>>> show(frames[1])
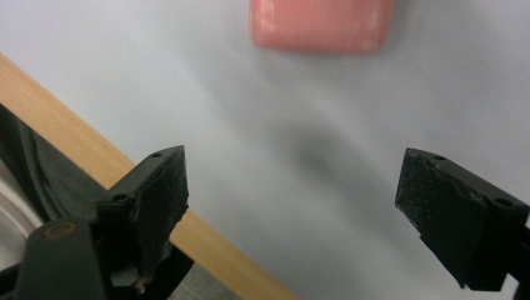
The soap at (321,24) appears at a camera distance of 10.0 cm.
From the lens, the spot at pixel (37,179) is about 22.1 cm away.
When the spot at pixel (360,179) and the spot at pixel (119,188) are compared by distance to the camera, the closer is the spot at pixel (119,188).
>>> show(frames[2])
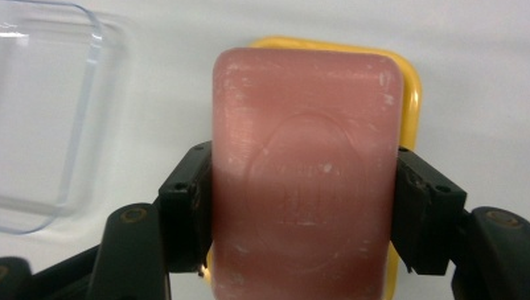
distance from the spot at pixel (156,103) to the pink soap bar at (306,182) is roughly 14.8 cm
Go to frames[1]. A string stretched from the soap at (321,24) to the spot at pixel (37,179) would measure 25.0 cm.
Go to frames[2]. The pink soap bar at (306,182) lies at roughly 6.7 cm from the camera.
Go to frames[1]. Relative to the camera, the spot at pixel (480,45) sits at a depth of 12.1 cm.
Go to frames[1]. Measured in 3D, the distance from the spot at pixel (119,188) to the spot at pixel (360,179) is 12.0 cm.
